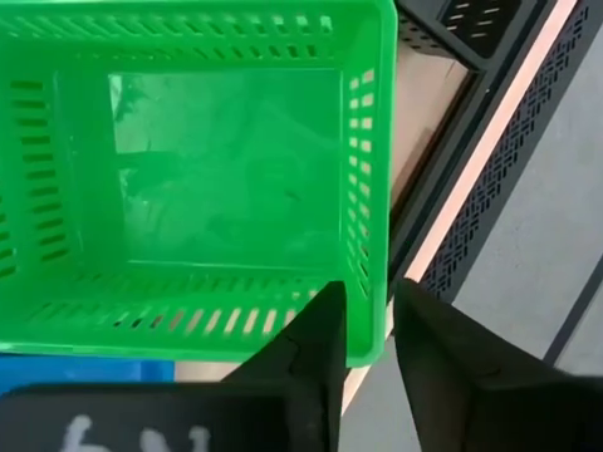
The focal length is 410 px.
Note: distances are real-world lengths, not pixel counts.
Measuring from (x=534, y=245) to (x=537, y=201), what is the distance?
0.505 feet

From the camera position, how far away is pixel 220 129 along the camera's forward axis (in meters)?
0.198

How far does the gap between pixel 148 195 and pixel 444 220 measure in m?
0.177

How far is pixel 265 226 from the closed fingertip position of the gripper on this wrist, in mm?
101

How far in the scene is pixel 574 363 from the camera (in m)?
1.519

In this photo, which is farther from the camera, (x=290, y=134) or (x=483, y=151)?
(x=483, y=151)

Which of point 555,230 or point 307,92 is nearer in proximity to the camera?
point 307,92

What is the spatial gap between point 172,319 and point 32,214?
8.1 cm

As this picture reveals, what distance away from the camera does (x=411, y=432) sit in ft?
4.561

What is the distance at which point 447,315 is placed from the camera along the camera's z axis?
0.080 m

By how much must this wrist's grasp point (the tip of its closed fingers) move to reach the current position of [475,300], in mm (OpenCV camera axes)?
(569, 233, 1224)

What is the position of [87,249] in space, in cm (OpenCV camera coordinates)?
(-10.5, 1.1, 20.6)

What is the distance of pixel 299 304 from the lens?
175 millimetres

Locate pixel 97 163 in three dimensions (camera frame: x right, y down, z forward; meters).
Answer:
(-0.098, -0.030, 0.202)

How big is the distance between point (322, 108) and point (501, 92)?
0.126 m

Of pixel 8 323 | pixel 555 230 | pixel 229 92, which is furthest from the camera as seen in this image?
pixel 555 230

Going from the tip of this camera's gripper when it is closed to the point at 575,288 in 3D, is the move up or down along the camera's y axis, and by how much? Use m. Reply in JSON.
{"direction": "down", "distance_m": 0.211}

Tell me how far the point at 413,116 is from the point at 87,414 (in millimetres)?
239

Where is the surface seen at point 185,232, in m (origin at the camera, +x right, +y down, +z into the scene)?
(-0.058, 0.003, 0.208)

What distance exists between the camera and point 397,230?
0.792 feet

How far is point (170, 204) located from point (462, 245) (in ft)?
1.646

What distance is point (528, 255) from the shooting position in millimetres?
1339

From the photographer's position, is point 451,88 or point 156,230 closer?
point 156,230

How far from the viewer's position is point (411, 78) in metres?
0.237

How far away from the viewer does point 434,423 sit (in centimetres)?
7.1

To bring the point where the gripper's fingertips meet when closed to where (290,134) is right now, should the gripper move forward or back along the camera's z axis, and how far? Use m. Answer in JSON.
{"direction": "forward", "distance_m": 0.084}

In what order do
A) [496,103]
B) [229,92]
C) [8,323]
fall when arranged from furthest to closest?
[496,103]
[229,92]
[8,323]
